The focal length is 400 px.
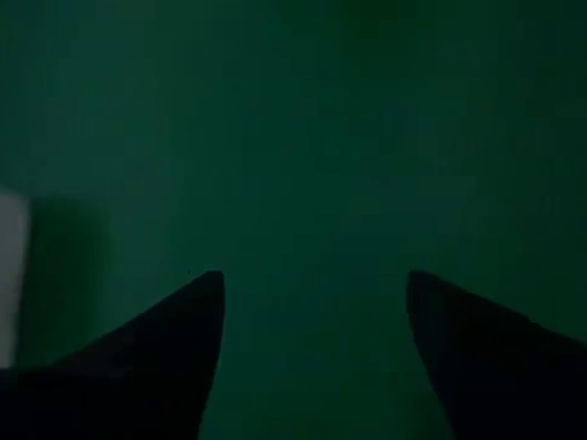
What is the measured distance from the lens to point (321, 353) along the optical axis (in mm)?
266

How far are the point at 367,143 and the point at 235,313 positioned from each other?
0.156m

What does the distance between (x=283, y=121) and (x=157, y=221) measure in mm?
131

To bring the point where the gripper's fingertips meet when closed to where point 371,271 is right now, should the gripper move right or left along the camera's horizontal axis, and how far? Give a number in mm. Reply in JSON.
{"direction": "right", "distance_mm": 45}

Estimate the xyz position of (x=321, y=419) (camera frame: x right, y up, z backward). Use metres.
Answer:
(0.018, -0.131, -0.258)

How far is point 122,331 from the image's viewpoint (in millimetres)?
70

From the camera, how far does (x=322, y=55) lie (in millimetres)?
312

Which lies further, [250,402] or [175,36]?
[175,36]

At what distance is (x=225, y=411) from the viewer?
0.276m

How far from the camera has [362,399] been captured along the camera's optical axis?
0.254m

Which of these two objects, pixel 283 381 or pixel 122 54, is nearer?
pixel 283 381

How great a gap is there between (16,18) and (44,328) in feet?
1.106

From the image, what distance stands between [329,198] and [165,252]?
0.451 feet

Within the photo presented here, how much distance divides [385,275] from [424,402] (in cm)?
8.1

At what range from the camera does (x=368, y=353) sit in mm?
259

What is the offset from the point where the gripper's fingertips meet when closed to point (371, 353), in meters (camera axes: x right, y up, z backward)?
(0.043, -0.067, -0.149)

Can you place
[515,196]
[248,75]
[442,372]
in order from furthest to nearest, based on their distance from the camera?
1. [248,75]
2. [515,196]
3. [442,372]

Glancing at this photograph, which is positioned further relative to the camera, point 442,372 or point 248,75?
point 248,75

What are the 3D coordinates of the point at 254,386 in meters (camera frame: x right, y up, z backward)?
(-0.027, -0.116, -0.274)

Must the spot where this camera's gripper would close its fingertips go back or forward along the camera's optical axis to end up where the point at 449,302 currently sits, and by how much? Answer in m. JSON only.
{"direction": "back", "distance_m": 0.023}

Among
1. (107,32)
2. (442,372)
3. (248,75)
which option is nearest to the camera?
(442,372)

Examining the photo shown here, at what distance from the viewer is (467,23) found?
0.285m

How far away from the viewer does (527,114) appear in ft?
0.860

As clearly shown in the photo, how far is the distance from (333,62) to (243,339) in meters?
0.219

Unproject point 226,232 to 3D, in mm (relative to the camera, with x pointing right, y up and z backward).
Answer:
(-51, -10, -303)

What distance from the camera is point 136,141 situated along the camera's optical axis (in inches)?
13.60

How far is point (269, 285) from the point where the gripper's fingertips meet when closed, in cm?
18.0
